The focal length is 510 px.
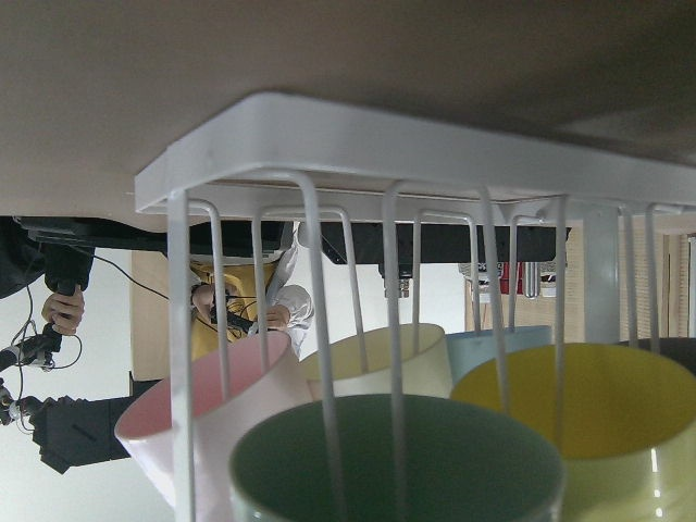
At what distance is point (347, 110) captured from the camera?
0.349 feet

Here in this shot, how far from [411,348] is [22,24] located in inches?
8.04

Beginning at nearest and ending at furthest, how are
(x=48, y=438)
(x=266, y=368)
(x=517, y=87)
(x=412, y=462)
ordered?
(x=517, y=87) < (x=412, y=462) < (x=266, y=368) < (x=48, y=438)

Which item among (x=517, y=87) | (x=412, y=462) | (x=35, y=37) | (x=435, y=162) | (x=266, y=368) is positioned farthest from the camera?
(x=266, y=368)

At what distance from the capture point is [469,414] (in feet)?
0.471

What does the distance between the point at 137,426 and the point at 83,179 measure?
4.17 inches

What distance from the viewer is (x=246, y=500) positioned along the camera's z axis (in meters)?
0.099

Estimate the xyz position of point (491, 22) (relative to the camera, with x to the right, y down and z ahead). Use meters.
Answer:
(0.020, -0.033, 0.070)

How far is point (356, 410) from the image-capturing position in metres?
0.151

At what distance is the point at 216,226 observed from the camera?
199 millimetres

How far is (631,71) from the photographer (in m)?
0.089

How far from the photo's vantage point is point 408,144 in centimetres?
11.5

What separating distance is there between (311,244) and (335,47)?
63 millimetres

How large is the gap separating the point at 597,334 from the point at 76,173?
26.0 centimetres

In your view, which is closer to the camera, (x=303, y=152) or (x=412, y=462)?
(x=303, y=152)

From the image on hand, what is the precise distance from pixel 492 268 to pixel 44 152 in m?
0.147

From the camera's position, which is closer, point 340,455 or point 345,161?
point 345,161

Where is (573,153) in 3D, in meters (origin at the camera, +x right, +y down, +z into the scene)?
(0.067, -0.033, 0.152)

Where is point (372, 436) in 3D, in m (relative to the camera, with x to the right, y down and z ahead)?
(0.007, 0.050, 0.147)

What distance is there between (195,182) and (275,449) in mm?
72

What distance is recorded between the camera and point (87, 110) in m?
0.111

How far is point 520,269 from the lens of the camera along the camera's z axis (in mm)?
774

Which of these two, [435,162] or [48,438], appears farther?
[48,438]
